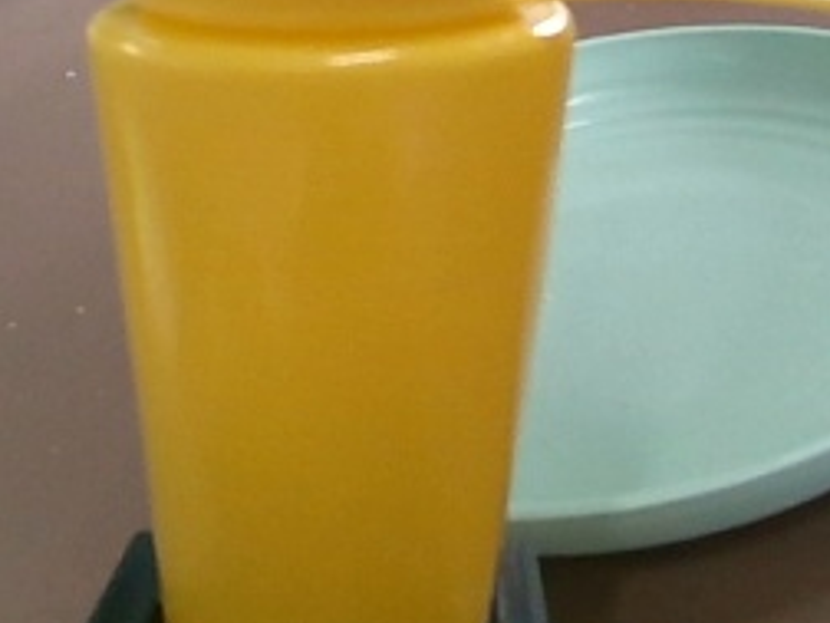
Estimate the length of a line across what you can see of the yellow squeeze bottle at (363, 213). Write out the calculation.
Real size ~ 3.5 cm
Edges: (121, 239), (547, 195)
Apparent size = sqrt((547 - 121)**2 + (239 - 195)**2) = 428 px
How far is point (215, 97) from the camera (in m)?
0.093
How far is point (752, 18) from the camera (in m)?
0.433
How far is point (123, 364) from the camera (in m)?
0.338
